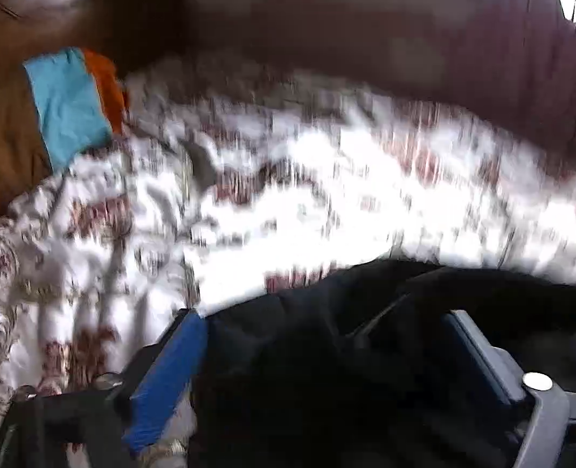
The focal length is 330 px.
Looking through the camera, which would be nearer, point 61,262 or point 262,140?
point 61,262

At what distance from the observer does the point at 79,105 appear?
0.630m

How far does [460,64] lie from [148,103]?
3.422ft

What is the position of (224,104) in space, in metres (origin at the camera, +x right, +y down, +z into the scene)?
(-0.193, -0.376, 0.910)

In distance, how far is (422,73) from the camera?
3.370 feet

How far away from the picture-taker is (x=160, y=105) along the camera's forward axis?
0.880 meters

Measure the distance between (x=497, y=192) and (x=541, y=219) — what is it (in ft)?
0.432

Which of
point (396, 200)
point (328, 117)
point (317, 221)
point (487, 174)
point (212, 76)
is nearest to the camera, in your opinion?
point (317, 221)

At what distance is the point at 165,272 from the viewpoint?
1.040 ft

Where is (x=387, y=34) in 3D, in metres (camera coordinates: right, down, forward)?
(0.344, -0.717, 0.997)

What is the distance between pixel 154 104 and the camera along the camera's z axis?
88.5 cm

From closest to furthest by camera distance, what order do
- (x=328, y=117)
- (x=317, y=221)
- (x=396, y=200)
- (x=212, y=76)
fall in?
(x=317, y=221), (x=396, y=200), (x=328, y=117), (x=212, y=76)

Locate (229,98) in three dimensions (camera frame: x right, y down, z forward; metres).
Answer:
(-0.186, -0.409, 0.941)

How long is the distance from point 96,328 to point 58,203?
0.317 m

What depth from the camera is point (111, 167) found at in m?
0.596

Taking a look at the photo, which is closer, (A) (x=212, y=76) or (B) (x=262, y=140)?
(B) (x=262, y=140)

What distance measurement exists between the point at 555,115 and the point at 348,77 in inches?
31.83

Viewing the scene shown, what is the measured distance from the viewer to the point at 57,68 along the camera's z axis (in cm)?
59.3

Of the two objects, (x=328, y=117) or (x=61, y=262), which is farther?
(x=328, y=117)

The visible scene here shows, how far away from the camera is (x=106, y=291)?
0.352m

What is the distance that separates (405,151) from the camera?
586mm

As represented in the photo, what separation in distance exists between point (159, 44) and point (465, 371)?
1.340m

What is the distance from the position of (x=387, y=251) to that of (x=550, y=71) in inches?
42.40
